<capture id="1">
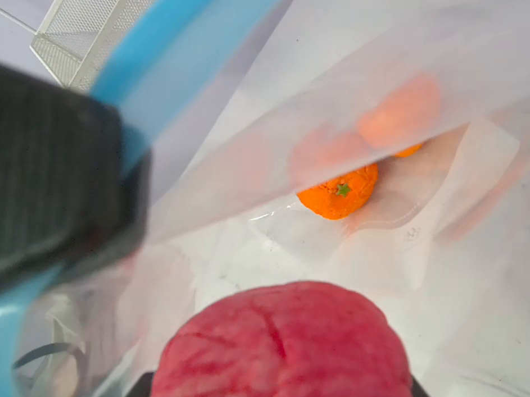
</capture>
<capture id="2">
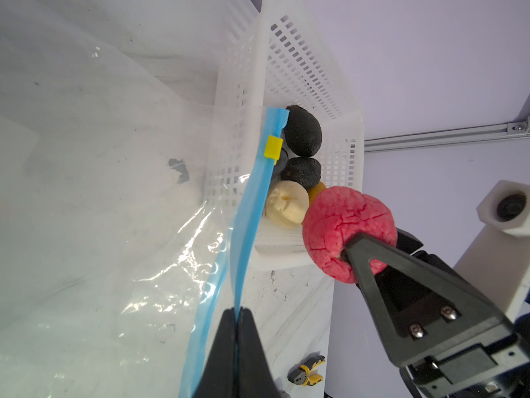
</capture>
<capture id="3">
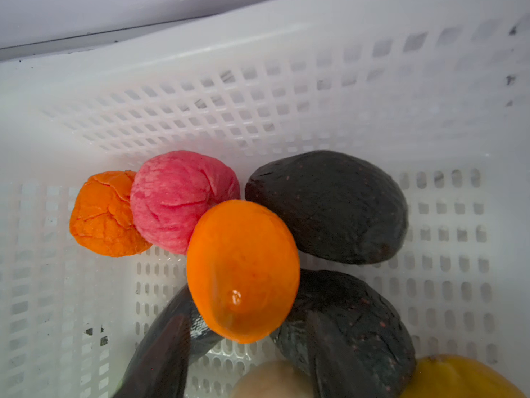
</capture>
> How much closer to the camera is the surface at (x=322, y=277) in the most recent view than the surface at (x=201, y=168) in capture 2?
124 millimetres
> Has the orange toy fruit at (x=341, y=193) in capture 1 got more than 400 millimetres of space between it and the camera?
No
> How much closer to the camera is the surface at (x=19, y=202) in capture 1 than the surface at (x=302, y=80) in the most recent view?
67 millimetres
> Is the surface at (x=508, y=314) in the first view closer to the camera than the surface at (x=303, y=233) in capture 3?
No
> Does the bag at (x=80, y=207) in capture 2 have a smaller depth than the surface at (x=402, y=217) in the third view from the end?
Yes
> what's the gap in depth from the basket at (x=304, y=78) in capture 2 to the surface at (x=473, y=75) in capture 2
Approx. 128 millimetres
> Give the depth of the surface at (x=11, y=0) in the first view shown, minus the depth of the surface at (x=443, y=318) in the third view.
265 millimetres
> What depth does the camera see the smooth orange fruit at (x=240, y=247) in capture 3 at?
Approx. 104 millimetres
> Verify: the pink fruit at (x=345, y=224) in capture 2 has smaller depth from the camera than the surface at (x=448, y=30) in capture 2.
Yes
